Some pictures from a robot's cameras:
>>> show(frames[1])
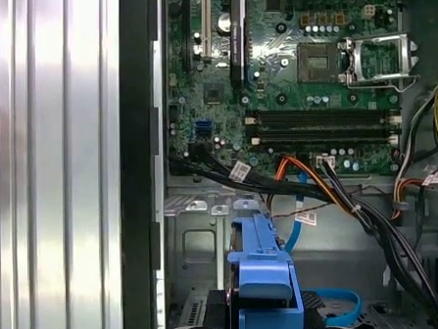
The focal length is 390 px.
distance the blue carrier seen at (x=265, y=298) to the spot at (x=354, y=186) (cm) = 32.0
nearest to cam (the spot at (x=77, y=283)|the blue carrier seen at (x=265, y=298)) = blue carrier seen at (x=265, y=298)
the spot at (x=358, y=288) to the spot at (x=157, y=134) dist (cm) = 30.3
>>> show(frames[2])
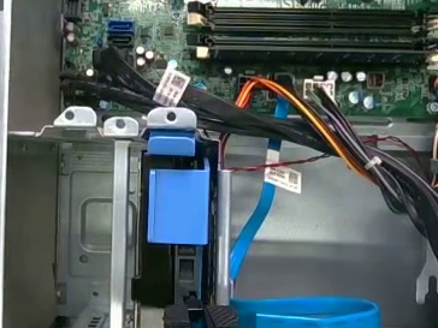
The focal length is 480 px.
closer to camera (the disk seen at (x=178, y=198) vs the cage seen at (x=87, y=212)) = disk
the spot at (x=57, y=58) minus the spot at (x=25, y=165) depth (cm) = 4.6
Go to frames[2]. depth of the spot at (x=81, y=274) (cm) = 32.0
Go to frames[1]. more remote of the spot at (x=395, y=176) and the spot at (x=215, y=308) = spot at (x=395, y=176)
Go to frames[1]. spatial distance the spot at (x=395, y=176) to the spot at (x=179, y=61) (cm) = 26.3
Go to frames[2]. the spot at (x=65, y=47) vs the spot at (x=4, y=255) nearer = spot at (x=4, y=255)
